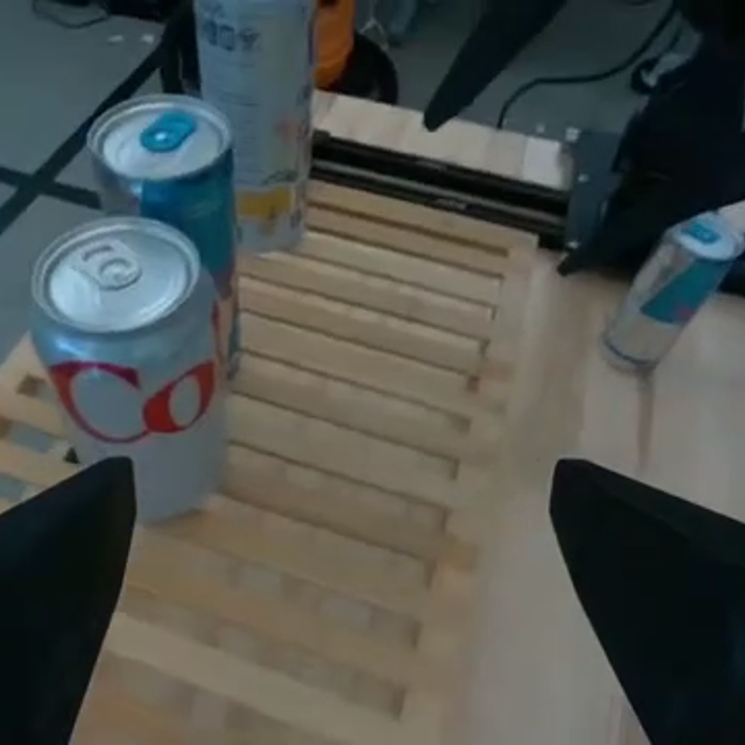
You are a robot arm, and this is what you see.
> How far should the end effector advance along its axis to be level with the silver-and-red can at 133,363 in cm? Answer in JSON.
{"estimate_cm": 10.0}
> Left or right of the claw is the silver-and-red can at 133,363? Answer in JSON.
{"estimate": "left"}
